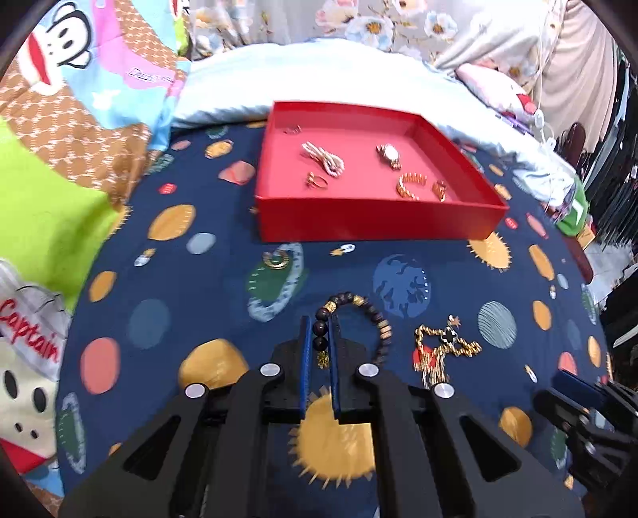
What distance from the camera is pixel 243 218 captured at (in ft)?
0.729

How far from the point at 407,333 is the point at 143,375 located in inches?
7.79

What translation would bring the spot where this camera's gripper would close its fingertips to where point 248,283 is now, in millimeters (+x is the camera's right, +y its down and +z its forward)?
(-54, -16, 51)

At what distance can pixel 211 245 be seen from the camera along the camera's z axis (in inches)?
7.90

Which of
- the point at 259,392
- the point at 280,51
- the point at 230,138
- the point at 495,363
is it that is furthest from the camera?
the point at 280,51

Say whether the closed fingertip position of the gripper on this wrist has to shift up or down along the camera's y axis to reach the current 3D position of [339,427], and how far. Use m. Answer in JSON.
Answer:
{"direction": "down", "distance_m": 0.071}

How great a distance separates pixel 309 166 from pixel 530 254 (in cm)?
31.1

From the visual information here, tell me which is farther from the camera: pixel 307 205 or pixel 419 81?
pixel 419 81

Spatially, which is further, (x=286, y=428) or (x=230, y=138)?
(x=230, y=138)

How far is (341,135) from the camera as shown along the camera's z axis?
33.8 cm

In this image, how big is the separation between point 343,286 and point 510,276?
19.1 centimetres

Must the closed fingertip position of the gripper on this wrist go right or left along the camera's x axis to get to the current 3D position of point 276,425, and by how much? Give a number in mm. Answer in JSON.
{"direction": "left", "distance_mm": 26}

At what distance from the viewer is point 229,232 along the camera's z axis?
0.691ft

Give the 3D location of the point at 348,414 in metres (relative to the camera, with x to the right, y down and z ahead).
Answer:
(0.009, 0.048, 0.064)

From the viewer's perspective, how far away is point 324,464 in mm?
110

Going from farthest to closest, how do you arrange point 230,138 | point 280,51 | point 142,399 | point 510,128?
point 280,51 > point 510,128 > point 230,138 > point 142,399

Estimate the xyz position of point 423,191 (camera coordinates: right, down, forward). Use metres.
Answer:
(0.127, -0.082, 0.273)

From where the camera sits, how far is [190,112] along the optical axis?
1.023 ft

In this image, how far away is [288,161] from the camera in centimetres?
28.3

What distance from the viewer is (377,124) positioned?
34.7cm

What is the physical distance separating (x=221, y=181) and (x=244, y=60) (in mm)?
684

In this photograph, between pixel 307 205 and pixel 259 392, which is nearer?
pixel 259 392

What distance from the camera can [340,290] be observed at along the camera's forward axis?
0.185 m

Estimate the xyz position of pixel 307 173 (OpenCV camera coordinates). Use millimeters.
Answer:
(-13, -98, 270)

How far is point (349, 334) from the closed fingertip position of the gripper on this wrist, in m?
0.045

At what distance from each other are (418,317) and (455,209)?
0.326ft

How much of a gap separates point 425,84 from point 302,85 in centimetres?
56.0
